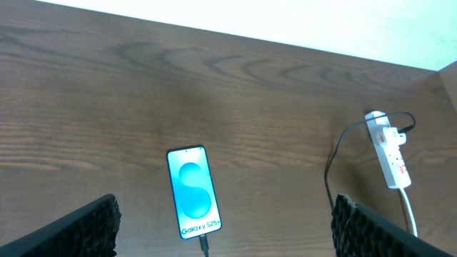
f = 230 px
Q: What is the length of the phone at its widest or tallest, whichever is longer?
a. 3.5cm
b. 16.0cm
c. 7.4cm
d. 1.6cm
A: b. 16.0cm
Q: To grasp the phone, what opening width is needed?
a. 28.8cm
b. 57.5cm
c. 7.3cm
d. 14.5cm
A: c. 7.3cm
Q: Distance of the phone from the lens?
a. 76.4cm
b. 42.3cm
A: b. 42.3cm
